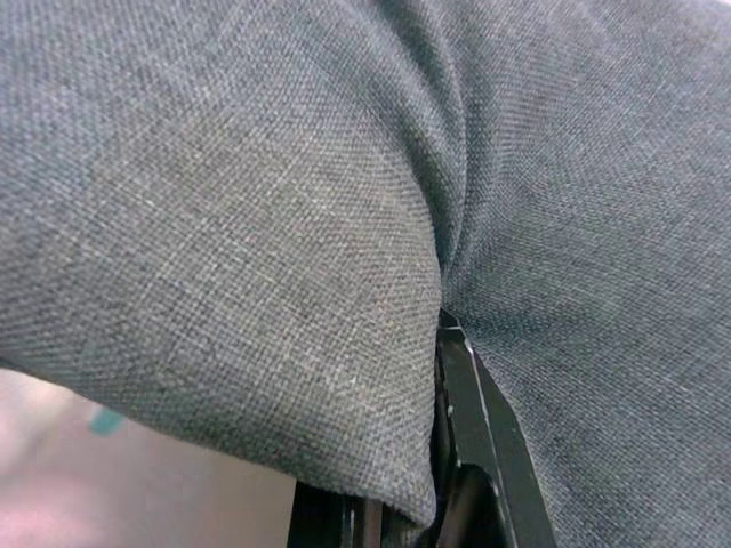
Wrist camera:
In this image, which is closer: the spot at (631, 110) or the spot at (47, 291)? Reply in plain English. The spot at (47, 291), by the look of it.
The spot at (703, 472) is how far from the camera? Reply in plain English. Looks like 0.079 metres.
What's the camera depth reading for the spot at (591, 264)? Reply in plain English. Somewhere near 0.090 metres.
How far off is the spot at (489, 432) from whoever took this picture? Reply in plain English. Close to 0.069 metres.
